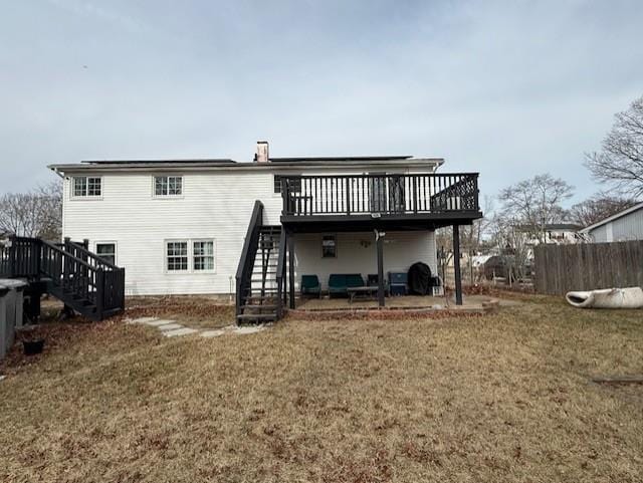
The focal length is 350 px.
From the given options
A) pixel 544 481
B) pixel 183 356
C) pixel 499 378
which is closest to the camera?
pixel 544 481

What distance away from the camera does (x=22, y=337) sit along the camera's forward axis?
7.04m

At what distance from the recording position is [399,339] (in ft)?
20.7

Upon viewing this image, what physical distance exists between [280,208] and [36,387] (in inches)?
380

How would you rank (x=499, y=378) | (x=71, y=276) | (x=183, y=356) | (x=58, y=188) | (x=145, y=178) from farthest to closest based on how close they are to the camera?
(x=58, y=188) → (x=145, y=178) → (x=71, y=276) → (x=183, y=356) → (x=499, y=378)

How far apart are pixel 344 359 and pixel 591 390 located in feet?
9.74

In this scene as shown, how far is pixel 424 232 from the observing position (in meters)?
13.1

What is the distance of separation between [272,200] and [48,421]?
1051 centimetres

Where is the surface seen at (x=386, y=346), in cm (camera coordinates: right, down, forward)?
(108, 175, 587)

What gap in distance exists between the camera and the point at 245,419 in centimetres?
338

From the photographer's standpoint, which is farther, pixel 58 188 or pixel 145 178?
pixel 58 188

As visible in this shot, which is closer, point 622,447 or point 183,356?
point 622,447

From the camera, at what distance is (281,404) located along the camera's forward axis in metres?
3.72

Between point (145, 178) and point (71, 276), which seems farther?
point (145, 178)

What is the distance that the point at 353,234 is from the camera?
13.0 m

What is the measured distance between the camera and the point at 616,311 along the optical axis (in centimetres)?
917

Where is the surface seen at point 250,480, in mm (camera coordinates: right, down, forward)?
(-489, 1652, 2439)

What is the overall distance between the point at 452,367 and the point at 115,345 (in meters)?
5.72

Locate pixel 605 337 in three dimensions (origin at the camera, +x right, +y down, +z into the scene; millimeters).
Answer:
(5089, 1729, 6332)

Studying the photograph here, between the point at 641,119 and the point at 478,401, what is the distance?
23057mm

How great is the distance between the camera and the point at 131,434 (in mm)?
3121

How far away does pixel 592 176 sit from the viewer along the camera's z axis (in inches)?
818

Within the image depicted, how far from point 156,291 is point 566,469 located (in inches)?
513
